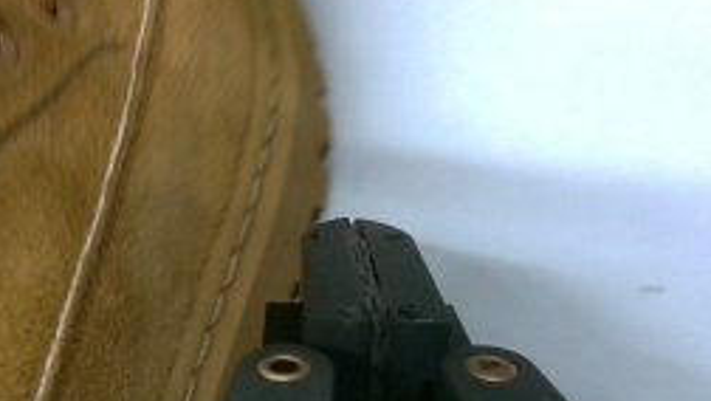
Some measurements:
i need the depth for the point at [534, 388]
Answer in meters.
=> Close to 0.069 meters.
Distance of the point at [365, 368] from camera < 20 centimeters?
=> yes
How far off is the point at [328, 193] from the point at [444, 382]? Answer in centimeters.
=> ~9.7 centimeters
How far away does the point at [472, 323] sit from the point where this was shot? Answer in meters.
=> Around 0.137 meters.
